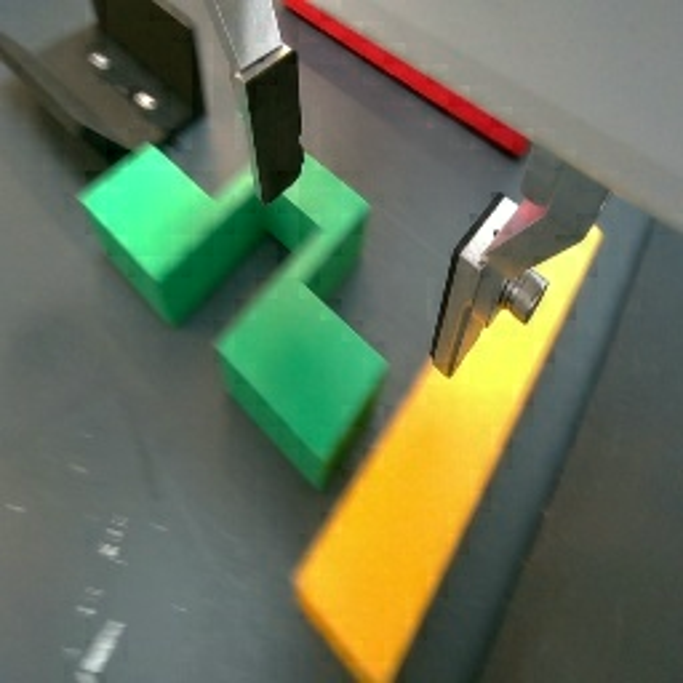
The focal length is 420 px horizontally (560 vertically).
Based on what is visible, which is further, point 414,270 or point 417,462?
point 414,270

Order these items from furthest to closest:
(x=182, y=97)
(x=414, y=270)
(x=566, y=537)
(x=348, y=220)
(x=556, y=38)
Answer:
(x=182, y=97)
(x=414, y=270)
(x=348, y=220)
(x=566, y=537)
(x=556, y=38)

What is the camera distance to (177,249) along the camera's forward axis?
0.20 m

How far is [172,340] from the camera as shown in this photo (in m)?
0.21

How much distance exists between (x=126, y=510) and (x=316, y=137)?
0.691ft

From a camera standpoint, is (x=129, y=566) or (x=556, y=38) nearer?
(x=556, y=38)

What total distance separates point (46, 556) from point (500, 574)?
0.19m

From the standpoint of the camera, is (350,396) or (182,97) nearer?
(350,396)

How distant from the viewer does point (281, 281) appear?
0.647ft

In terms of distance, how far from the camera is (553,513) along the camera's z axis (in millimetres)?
179

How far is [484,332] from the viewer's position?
0.19 metres

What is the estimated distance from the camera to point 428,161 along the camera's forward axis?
0.29 metres

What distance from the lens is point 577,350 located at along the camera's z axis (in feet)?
0.76

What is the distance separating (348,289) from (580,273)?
118 mm

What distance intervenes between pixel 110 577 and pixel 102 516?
0.02m

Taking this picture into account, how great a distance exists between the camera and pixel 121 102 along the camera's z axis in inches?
11.08

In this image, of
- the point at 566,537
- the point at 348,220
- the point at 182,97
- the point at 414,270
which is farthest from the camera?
the point at 182,97

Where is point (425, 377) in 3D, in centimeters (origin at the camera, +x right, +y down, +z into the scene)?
(3.8, 1.1, 17.4)

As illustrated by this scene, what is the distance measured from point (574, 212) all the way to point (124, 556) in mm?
183

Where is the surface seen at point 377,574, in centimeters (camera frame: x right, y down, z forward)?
(1.5, 6.0, 14.1)

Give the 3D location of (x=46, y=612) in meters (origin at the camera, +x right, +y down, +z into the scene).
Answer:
(-0.112, 0.079, 0.161)

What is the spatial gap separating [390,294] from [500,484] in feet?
0.31

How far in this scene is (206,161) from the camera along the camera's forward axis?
0.27 meters
